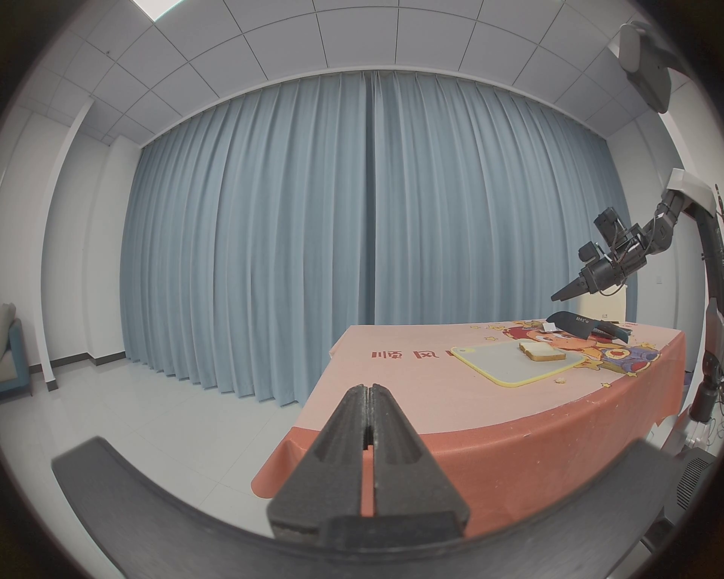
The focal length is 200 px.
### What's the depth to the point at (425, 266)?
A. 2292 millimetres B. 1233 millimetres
B

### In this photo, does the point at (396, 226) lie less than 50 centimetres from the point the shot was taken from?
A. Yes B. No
B

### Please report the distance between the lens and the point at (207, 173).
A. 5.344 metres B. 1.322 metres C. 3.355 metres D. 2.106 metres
B

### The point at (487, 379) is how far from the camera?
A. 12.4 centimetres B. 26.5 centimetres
B

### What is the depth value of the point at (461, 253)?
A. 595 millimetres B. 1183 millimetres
B

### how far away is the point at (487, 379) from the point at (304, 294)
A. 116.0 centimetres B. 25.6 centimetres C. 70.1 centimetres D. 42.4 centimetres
A

